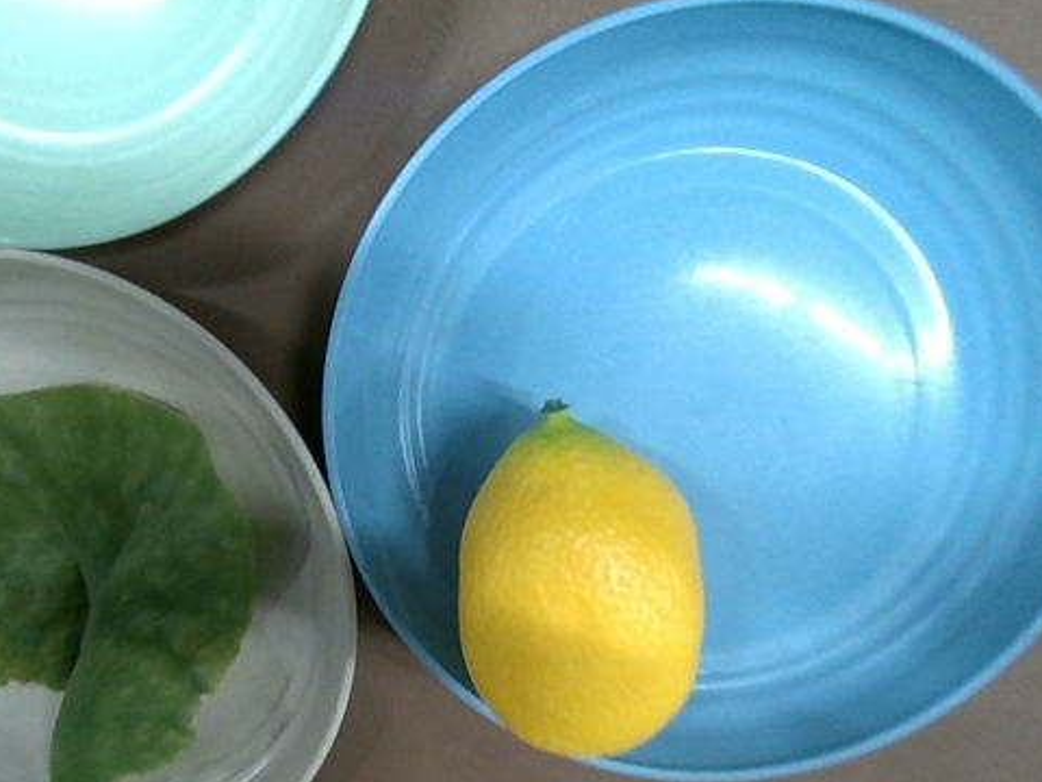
Let me know whether the lemon at x=580, y=581 exceeds 1 inch in width.
1: Yes 2: No
Answer:
1
How far away does the pale mint-green plate at x=40, y=116 sit from the point where this was shot?
1: 19.0 inches 2: 86.2 inches 3: 8.9 inches 4: 40.4 inches
Answer:
3
